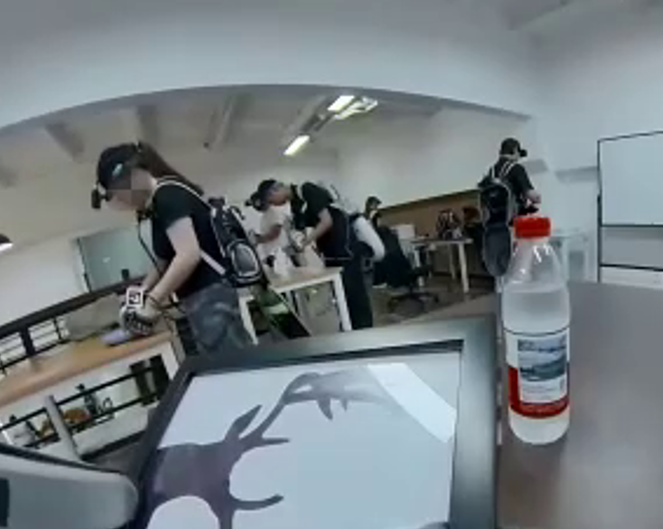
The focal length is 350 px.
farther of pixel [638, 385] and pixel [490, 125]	pixel [490, 125]
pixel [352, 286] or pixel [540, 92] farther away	pixel [540, 92]
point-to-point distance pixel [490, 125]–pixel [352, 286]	2.9 m
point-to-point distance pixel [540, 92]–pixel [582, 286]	3.8 m
